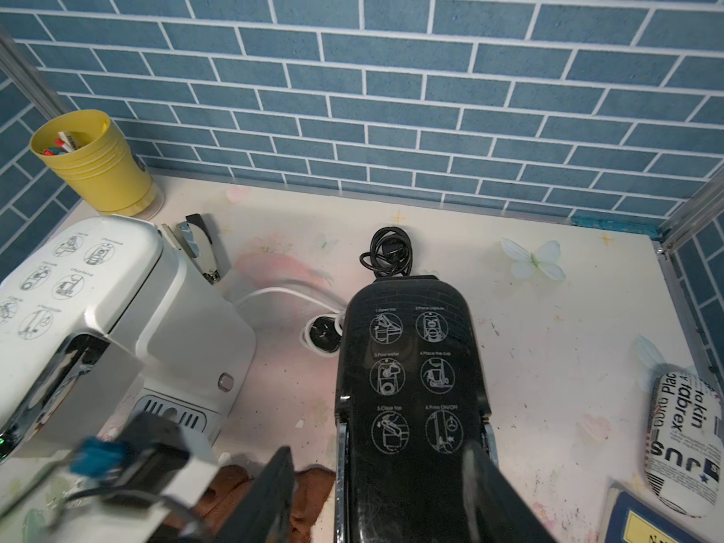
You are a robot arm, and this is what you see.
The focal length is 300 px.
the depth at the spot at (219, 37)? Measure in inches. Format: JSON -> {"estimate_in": 19.0}
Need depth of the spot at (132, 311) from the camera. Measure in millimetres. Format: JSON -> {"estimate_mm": 265}
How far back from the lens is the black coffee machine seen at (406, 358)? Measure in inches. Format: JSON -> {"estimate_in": 7.9}
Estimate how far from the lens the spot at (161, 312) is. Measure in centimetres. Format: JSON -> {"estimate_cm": 29.3}
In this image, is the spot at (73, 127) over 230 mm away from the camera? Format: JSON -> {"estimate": true}
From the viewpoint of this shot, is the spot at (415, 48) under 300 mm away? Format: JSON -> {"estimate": false}
